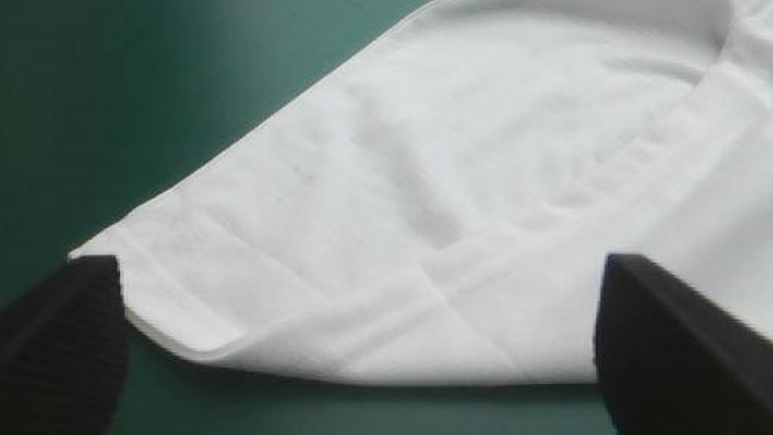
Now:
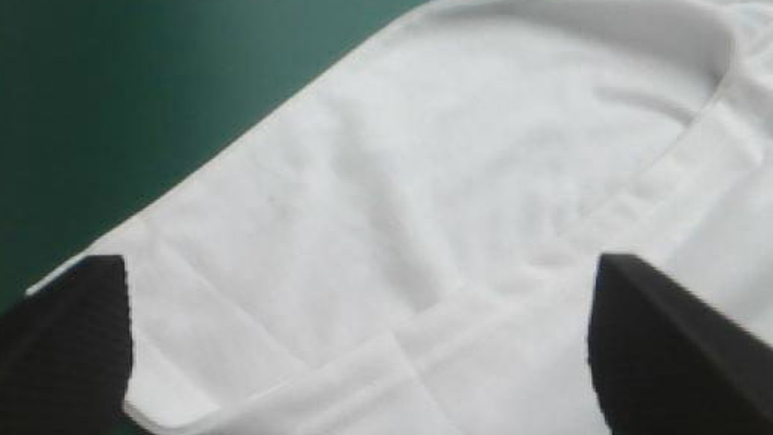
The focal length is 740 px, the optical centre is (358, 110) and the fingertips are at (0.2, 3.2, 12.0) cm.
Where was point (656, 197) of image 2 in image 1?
[671, 142]
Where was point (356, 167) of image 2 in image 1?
[376, 138]
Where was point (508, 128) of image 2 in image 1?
[521, 97]
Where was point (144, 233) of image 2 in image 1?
[178, 203]
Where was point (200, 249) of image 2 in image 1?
[231, 213]
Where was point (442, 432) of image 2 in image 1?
[475, 346]
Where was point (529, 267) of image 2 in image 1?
[551, 207]
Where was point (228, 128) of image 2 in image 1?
[251, 117]
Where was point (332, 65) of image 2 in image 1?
[349, 60]
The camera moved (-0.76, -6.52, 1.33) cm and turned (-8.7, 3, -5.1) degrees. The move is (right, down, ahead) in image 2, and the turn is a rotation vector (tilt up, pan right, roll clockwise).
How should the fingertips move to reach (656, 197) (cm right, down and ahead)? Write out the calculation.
Match in image 1: (671, 142)
Lens distortion: small
Without the rotation = (671, 142) rotated by (8.7, -3, 5.1) degrees = (628, 56)
Parallax in y = 56 - 197 = -141 px
Pixels from centre = 56 - 110 = -54 px
Depth = (focal length * move down - pixels from centre * move ahead) / parallax = (740 * (-6.52) - (-54) * 1.33) / (-141) = (-4824.8 - (-71.82)) / (-141) = -4752.98 / (-141) = 33.7 cm
Right of the camera: about 13.4 cm
Down from the camera: about 3.9 cm
From the fingertips = (right, down, depth) - fingertips = (13.4, 3.9, 33.7) - (0.2, 3.2, 12.0) = (13.2, 0.7, 21.7) cm
Is that point where the fingertips would close? no
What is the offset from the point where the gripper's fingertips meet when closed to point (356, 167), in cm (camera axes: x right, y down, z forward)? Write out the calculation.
Match in image 1: (376, 138)
Lens distortion: small
Without the rotation = (376, 138) rotated by (8.7, -3, 5.1) degrees = (340, 25)
Parallax in y = 25 - 167 = -142 px
Pixels from centre = 25 - 110 = -85 px
Depth = (focal length * move down - pixels from centre * move ahead) / parallax = (740 * (-6.52) - (-85) * 1.33) / (-142) = (-4824.8 - (-113.05)) / (-142) = -4711.75 / (-142) = 33.2 cm
Right of the camera = (x - centre x) * depth / focal length = (356 - 358) * 33.2 / 740 = -0.1 cm
Down from the camera = (y - centre y) * depth / focal length = (167 - 110) * 33.2 / 740 = 2.6 cm
From the fingertips = (right, down, depth) - fingertips = (-0.1, 2.6, 33.2) - (0.2, 3.2, 12.0) = (-0.3, -0.6, 21.2) cm
Is that point where the fingertips would close? no
